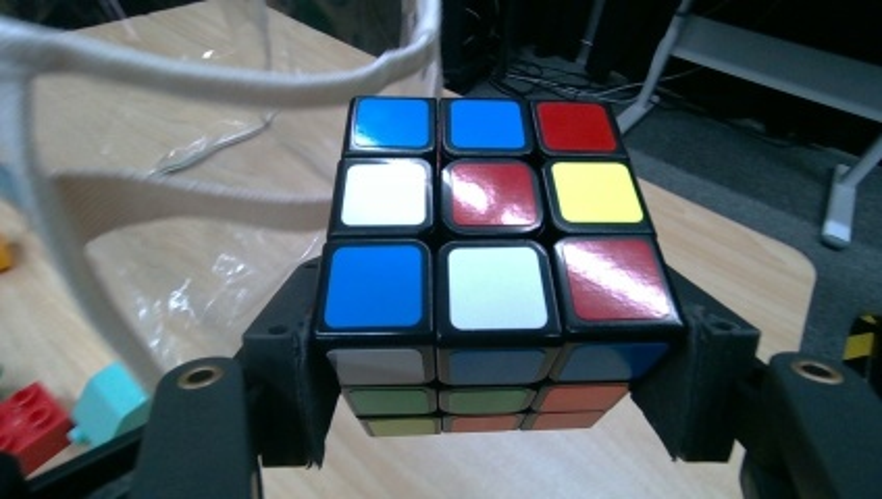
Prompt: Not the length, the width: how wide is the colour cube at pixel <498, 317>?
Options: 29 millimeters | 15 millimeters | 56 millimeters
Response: 56 millimeters

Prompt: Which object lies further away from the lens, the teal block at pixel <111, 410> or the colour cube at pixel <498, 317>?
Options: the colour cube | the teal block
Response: the teal block

